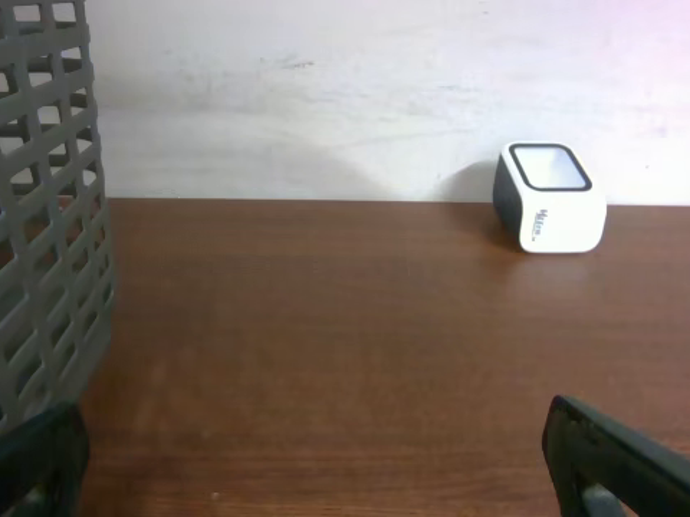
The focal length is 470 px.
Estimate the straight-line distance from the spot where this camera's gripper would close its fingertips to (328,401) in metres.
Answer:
0.241

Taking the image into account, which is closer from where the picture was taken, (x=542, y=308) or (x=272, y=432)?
(x=272, y=432)

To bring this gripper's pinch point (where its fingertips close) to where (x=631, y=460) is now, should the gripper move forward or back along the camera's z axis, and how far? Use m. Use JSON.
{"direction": "back", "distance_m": 0.023}

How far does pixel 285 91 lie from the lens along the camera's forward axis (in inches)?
22.40

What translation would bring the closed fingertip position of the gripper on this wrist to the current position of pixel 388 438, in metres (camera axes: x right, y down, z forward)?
(0.034, 0.083, 0.208)

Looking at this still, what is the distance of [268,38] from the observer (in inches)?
21.24

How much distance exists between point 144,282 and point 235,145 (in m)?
0.236

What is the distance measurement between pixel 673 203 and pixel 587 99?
0.663 feet

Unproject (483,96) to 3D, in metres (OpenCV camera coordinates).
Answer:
(0.167, -0.196, 0.575)

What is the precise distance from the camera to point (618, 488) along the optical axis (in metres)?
0.076

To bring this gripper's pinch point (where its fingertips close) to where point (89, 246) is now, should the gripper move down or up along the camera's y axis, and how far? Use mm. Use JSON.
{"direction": "up", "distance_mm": 42}

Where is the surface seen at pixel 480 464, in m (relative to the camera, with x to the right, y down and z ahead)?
(0.083, 0.126, 0.289)

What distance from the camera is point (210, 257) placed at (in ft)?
1.620

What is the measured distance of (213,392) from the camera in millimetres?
329

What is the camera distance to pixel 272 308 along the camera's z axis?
420 millimetres

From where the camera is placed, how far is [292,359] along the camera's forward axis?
36.3cm

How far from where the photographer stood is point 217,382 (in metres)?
0.339

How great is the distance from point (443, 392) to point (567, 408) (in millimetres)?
258

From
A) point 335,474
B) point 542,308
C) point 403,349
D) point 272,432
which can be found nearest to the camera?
point 335,474

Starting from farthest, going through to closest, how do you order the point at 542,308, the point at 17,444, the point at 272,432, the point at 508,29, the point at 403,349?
the point at 508,29 > the point at 542,308 > the point at 403,349 > the point at 272,432 > the point at 17,444

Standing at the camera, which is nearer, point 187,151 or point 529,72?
point 529,72

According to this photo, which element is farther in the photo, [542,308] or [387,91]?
[387,91]

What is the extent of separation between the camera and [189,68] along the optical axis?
554 mm

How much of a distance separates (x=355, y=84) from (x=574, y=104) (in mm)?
267

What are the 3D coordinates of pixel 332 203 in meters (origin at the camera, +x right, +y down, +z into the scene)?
(-0.017, -0.074, 0.623)

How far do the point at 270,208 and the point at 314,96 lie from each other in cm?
15.0

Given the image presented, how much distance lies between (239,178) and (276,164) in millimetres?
56
